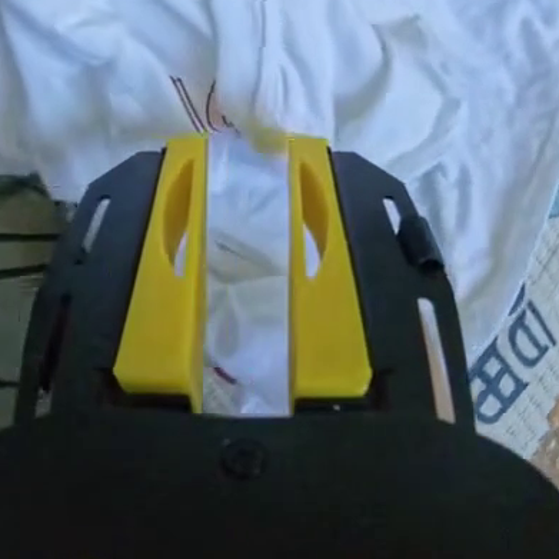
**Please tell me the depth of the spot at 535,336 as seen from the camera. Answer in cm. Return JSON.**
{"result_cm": 30.2}

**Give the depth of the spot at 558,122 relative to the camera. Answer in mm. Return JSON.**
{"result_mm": 289}

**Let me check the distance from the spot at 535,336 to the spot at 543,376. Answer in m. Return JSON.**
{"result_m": 0.039}

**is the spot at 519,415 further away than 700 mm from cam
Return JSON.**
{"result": false}

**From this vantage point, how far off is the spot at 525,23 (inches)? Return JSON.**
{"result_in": 10.1}

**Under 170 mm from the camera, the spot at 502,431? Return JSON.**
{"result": false}

